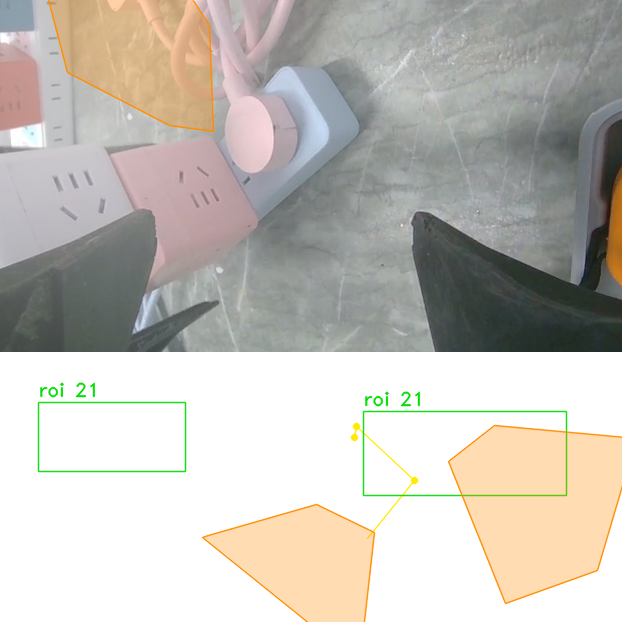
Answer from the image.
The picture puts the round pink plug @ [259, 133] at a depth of 0.20 m.
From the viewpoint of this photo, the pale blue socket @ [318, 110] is 0.19 m away.
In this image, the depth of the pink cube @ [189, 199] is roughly 0.21 m.
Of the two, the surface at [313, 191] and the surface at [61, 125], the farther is the surface at [61, 125].
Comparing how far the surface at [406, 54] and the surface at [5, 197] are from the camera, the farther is the surface at [406, 54].
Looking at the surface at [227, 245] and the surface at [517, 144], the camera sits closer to the surface at [517, 144].
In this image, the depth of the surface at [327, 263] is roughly 0.25 m.
